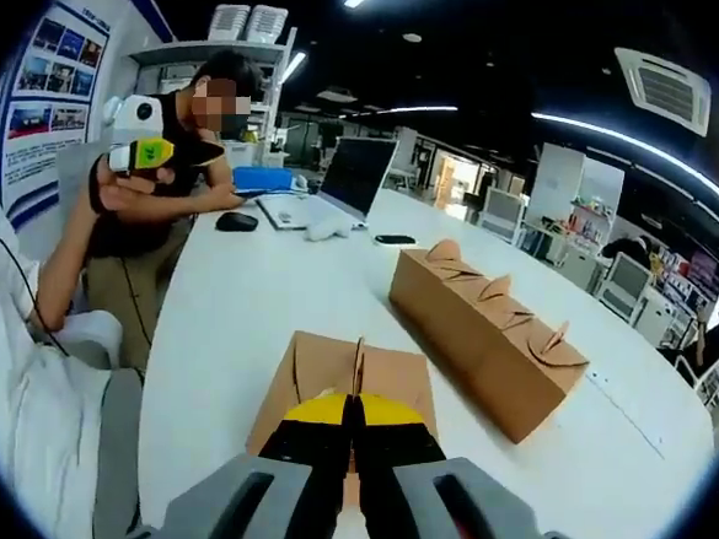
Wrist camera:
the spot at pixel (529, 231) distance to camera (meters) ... 3.53
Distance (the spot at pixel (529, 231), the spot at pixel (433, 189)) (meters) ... 2.39
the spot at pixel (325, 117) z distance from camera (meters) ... 5.07
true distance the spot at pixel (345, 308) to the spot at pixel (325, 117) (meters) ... 5.91
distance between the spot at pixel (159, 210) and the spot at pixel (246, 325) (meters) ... 0.52
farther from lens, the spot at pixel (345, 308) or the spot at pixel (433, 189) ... spot at pixel (433, 189)
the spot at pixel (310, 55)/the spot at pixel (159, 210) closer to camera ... spot at pixel (159, 210)
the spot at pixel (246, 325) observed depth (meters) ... 0.28
